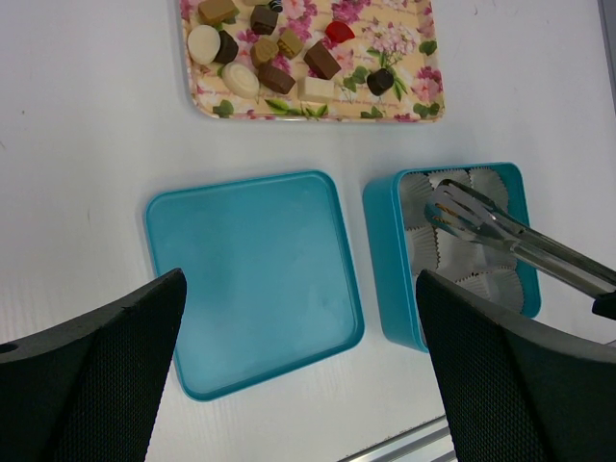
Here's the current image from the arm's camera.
In image terms, the vertical direction the teal box at pixel 385,260 must move to reach the flowered tray at pixel 403,111 is up.
The flowered tray at pixel 403,111 is offset from the chocolate at pixel 274,78, in the camera's directions, by 14.4 centimeters to the right, 0.5 centimeters down and 8.2 centimeters forward.
Direction to move the gripper sideways, away from the teal box at pixel 385,260: left.
